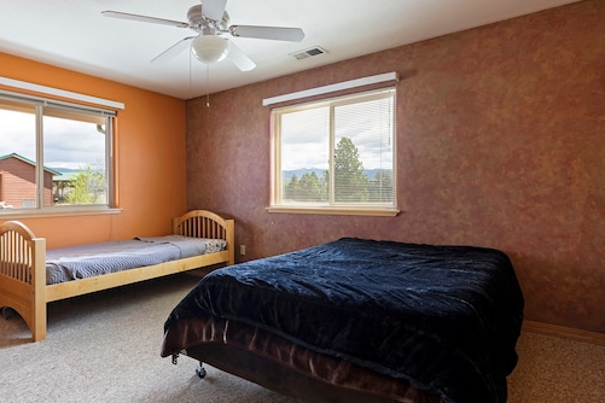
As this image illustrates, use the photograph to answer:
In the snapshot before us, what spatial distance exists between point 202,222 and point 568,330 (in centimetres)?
379

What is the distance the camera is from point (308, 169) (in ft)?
13.1

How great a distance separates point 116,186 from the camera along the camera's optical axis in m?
4.17

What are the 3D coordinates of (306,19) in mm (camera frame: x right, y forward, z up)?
(24, 2723, 1390)

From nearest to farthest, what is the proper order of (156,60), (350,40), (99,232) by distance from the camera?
(156,60), (350,40), (99,232)

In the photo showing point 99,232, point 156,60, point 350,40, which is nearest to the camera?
point 156,60

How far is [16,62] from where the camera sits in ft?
10.7

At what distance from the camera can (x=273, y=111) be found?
163 inches

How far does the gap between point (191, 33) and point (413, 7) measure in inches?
68.7

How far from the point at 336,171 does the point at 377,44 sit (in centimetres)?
127

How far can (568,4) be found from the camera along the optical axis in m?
2.59

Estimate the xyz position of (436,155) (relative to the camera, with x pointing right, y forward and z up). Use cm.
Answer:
(113, 310, 40)

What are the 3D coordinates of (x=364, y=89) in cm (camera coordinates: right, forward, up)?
(59, 347, 108)

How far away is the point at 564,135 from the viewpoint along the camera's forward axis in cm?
262

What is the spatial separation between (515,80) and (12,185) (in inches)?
178

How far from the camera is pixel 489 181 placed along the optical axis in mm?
2891

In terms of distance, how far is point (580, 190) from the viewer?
2589mm

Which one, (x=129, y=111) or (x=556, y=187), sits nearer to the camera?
(x=556, y=187)

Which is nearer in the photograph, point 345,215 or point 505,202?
point 505,202

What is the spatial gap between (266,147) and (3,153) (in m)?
2.58

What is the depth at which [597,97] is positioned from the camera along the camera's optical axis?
252 centimetres

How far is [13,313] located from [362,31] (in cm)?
388

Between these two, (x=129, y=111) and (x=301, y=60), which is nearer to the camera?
(x=301, y=60)
